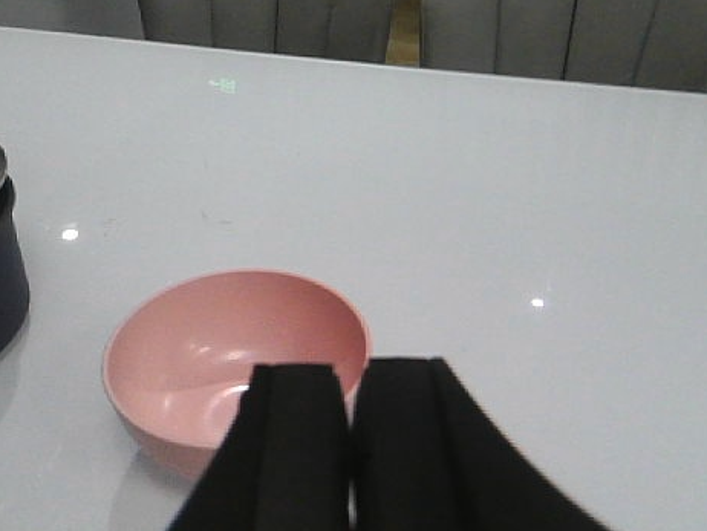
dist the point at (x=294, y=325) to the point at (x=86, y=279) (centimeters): 18
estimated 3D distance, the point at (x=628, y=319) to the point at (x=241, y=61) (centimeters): 58
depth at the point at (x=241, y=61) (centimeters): 90
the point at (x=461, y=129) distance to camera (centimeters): 75
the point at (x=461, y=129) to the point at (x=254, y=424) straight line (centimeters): 68
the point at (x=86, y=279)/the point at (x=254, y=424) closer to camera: point at (x=254, y=424)
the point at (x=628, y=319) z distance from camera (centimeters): 51
